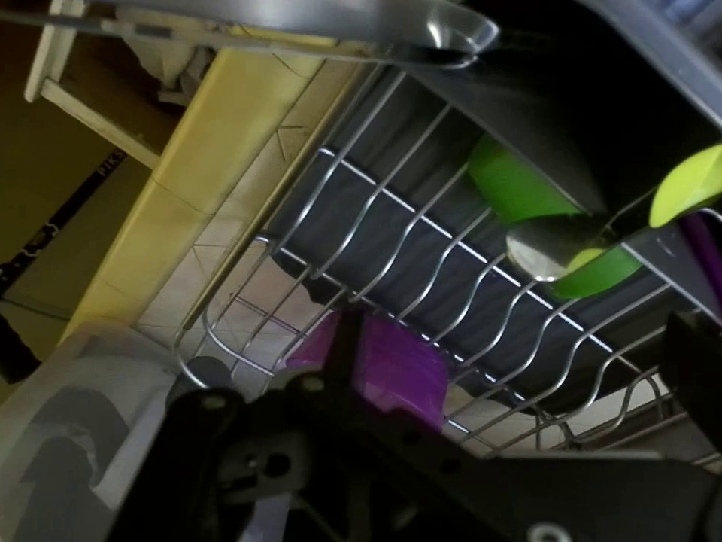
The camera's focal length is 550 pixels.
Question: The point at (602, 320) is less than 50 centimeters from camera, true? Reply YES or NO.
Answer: YES.

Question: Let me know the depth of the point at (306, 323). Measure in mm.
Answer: 471 millimeters.

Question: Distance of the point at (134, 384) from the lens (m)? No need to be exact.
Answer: 0.58 meters.

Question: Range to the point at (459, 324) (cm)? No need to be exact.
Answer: 40 centimeters.

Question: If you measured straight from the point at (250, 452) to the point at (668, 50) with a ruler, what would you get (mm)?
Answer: 167 millimeters.

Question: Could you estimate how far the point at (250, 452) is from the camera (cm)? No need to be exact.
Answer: 11 centimeters.

